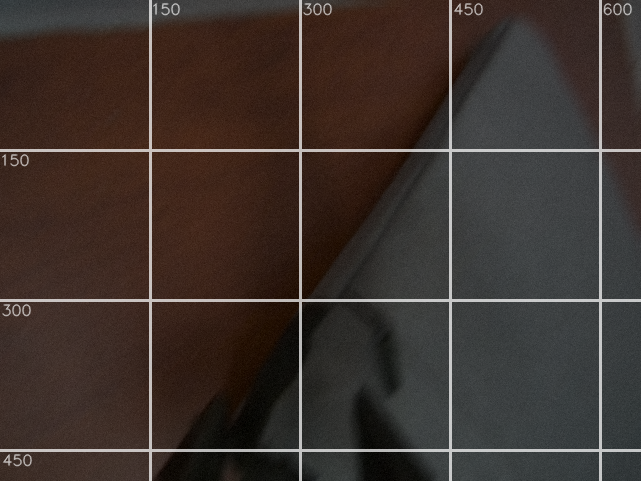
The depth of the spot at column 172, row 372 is 10.8 cm.
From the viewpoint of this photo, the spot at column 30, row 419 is 8.7 cm away.
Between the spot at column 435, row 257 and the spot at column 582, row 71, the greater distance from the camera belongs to the spot at column 582, row 71.
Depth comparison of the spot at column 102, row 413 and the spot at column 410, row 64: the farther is the spot at column 410, row 64.
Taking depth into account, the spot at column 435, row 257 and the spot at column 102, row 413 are 16.0 cm apart.
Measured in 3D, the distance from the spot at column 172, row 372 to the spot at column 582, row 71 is 42.1 cm.
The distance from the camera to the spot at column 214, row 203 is 12.0 cm.
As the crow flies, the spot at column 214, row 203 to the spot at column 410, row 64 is 15.3 cm.
